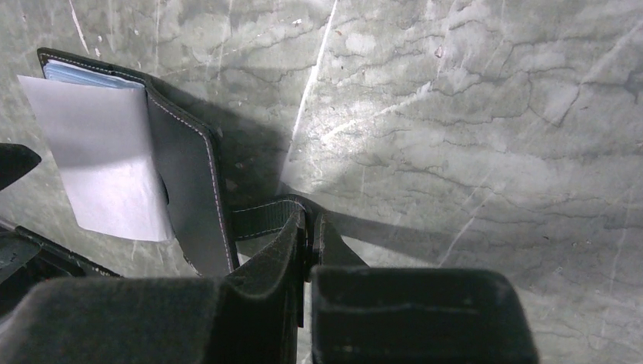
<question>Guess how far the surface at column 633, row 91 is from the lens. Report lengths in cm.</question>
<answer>8.2cm.</answer>
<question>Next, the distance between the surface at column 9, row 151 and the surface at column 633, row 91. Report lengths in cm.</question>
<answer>26.1cm.</answer>
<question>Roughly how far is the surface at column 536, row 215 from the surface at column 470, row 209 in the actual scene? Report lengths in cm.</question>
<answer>2.0cm.</answer>
